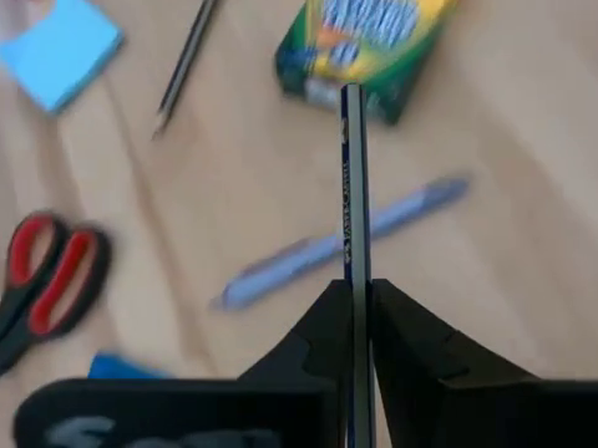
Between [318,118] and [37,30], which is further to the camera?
[37,30]

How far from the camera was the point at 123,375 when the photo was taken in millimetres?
213

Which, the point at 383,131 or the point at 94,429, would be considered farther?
the point at 383,131

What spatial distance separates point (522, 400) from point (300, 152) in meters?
0.194

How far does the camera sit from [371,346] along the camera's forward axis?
9.6 centimetres

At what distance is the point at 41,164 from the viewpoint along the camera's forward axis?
0.281 meters

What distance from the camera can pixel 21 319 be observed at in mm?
242

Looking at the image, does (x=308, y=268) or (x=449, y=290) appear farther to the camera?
(x=308, y=268)

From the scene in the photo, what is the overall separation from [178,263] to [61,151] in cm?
12.8

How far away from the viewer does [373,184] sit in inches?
8.04

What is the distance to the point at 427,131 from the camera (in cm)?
20.2

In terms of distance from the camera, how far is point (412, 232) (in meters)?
0.192

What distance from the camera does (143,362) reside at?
21.9 cm

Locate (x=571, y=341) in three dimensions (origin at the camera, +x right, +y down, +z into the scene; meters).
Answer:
(0.112, 0.049, 0.160)

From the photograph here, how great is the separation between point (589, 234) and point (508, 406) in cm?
16.6

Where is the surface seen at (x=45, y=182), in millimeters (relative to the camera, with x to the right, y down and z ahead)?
(-169, -28, 276)

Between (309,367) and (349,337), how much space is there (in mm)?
16
